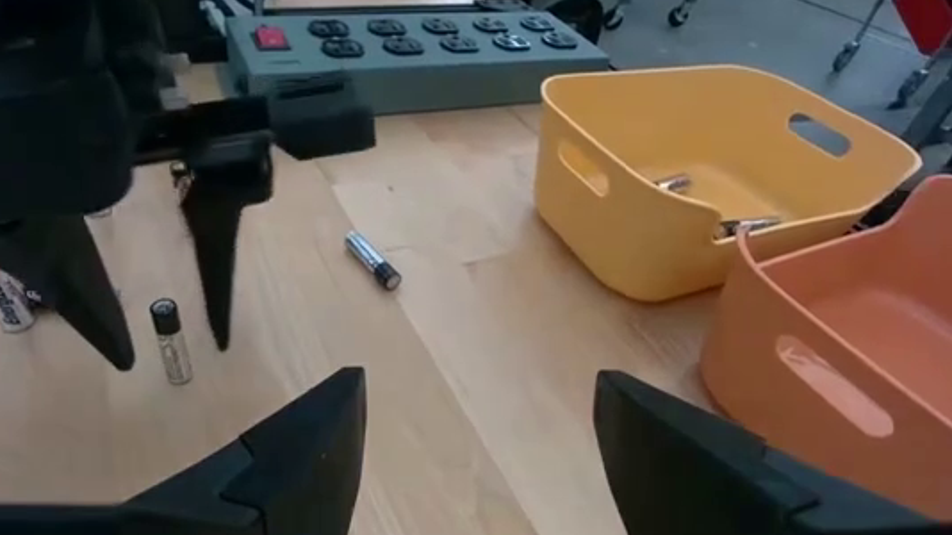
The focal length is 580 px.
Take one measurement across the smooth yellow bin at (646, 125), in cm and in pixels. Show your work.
Real span ≈ 21.3 cm
Opposite edges: (535, 192), (917, 168)
Apparent span = √((917 − 535)² + (192 − 168)²) = 383 px
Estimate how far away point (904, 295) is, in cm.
34.0
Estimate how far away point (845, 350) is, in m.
0.199
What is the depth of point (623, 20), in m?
3.348
